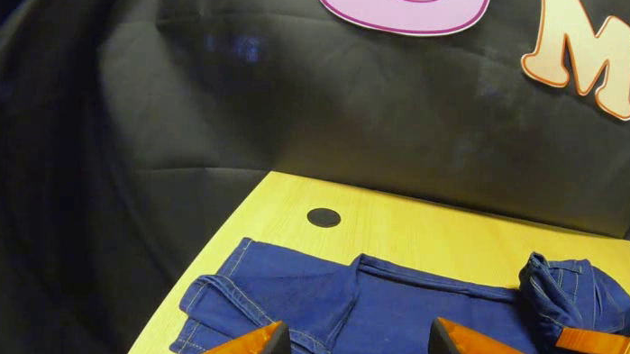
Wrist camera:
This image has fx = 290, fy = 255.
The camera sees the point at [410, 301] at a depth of 28.7 cm.
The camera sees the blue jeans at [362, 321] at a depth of 26.1 cm.
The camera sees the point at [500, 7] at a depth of 31.6 cm.
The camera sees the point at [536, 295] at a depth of 22.8 cm.
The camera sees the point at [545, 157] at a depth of 41.4 cm.
